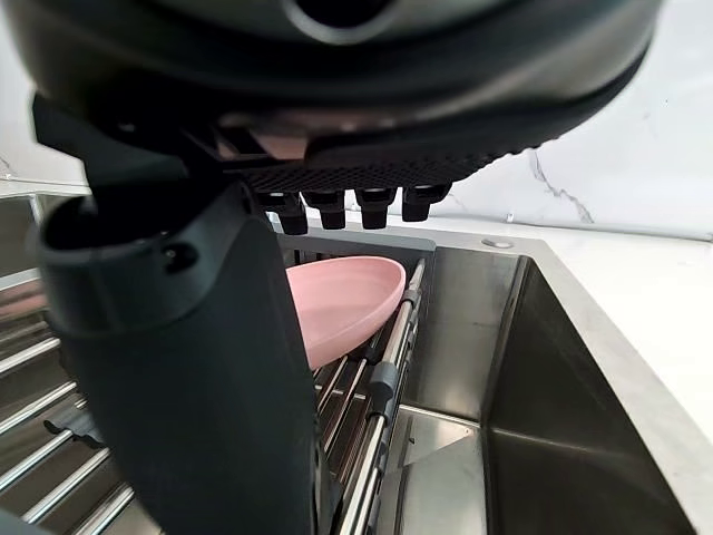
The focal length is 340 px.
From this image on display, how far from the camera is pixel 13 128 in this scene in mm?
632

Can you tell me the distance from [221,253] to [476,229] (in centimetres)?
37.1

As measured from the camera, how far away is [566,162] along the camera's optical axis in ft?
1.227

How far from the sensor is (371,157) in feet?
0.209

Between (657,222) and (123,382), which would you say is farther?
(657,222)

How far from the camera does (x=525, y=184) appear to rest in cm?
39.3

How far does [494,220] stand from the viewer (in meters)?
0.419

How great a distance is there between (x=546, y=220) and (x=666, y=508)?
1.240 ft

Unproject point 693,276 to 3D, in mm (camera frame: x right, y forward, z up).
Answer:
(294, 291, -5)

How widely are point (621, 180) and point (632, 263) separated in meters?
0.113

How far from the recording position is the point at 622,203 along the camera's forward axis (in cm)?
37.1

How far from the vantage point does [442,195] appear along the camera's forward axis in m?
0.128

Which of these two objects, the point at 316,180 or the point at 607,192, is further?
the point at 607,192

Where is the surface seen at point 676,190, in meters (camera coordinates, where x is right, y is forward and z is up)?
(0.337, 0.352, 0.088)

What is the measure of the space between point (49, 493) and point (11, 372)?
0.102 meters

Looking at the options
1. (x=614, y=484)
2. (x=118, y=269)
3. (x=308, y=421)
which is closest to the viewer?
(x=118, y=269)

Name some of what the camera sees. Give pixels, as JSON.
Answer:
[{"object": "basin wall", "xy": [536, 391]}]

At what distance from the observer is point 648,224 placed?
37.0 cm
